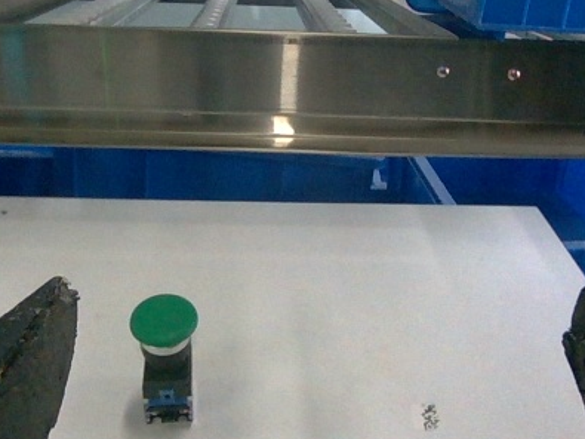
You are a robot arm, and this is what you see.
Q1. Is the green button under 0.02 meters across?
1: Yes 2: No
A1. 2

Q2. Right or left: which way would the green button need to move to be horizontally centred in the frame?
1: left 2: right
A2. 2

